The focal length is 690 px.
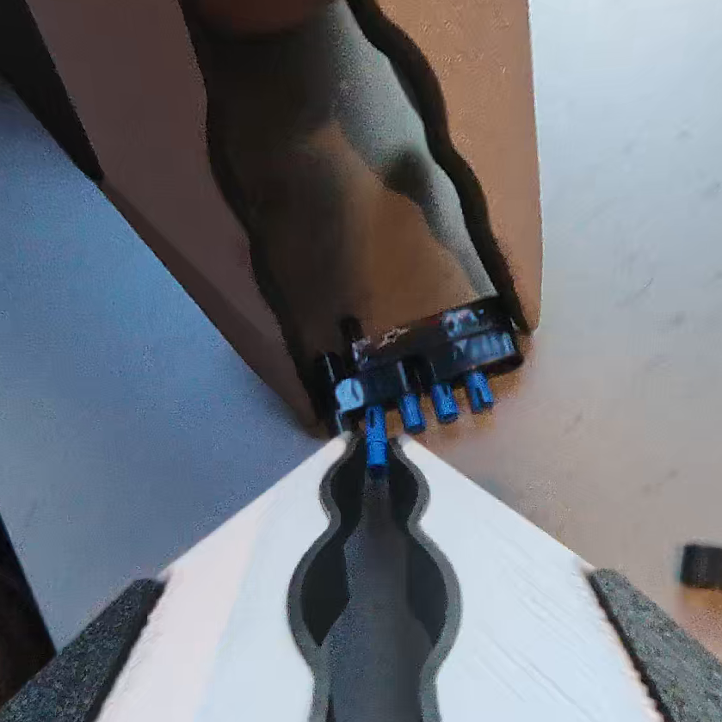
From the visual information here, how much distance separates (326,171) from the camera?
0.20 meters

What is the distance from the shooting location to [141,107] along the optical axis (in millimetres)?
140

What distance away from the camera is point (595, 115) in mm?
190

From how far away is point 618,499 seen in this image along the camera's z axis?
14.4cm

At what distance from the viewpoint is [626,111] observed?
0.620 feet
